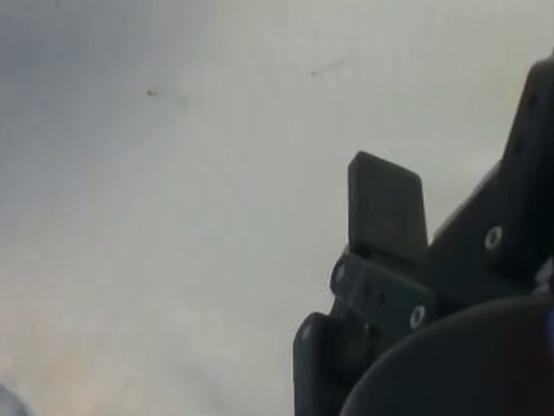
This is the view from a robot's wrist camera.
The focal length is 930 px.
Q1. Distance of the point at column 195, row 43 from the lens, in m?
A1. About 0.357m.

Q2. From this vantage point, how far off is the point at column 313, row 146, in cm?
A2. About 42.3cm.

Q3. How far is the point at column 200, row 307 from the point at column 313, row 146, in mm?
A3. About 120mm.

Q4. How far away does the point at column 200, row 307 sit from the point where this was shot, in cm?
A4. About 49.3cm.

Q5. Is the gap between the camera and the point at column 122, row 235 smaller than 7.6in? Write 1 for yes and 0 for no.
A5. 0

